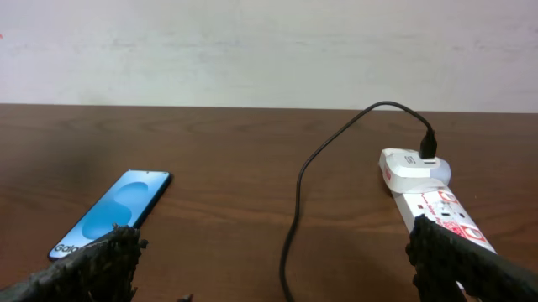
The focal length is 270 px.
(1) Relative to the gripper, how far over to the left or right is the phone at (x=123, y=205) in inches?
Solution: 7.2 in to the left.
(2) distance left right from fingers to the black plug at (x=429, y=143) in inches?
Solution: For the black plug at (x=429, y=143): 7.6 in to the right.
(3) In the approach direction, what's the distance between the fingertips and the black plug at (x=429, y=143) in inches?
Solution: Something like 9.0 in.
(4) Is the phone at (x=123, y=205) still farther away than 6 in along the line the tool tip is pointing?
Solution: yes
